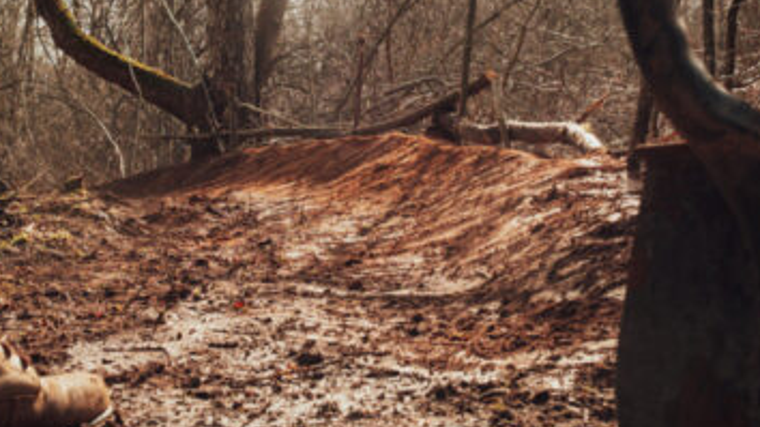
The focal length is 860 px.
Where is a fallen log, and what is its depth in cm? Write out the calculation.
Location: (355, 131)
Opposite edges: (153, 136), (492, 80)
Size in the image = sqrt((492 - 153)**2 + (136 - 80)**2) = 344 px
Physical size ~ 118.8 cm
Depth = focal length * physical size / size in the image = 860 * 118.8 / 344 = 297.0 cm
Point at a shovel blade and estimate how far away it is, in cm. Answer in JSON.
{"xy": [733, 340], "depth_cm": 49.2}
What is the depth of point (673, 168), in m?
0.521
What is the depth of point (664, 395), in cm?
52.0
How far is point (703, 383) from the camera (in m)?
0.502
